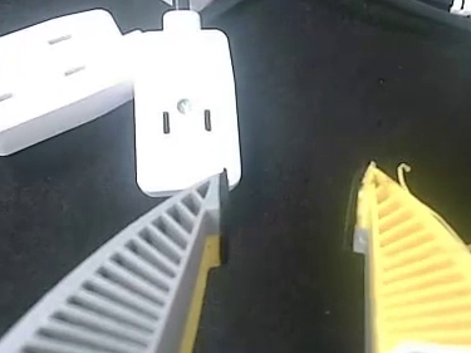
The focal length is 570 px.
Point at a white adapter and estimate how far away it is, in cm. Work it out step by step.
Pixel: (30, 84)
Edges: (28, 27), (70, 128)
Size in pixels = sqrt((70 - 28)^2 + (128 - 27)^2) = 109 px
Actual size: about 3.3 cm
Distance = focal length * actual size / size in pixels = 570 * 3.3 / 109 = 17.3 cm
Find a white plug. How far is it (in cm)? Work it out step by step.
Pixel: (187, 128)
Edges: (135, 105), (235, 98)
Size in pixels = sqrt((235 - 135)^2 + (105 - 98)^2) = 100 px
Actual size: about 2.9 cm
Distance = focal length * actual size / size in pixels = 570 * 2.9 / 100 = 16.5 cm
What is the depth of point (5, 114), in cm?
16.2
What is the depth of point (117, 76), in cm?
17.0
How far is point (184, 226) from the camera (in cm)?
10.8
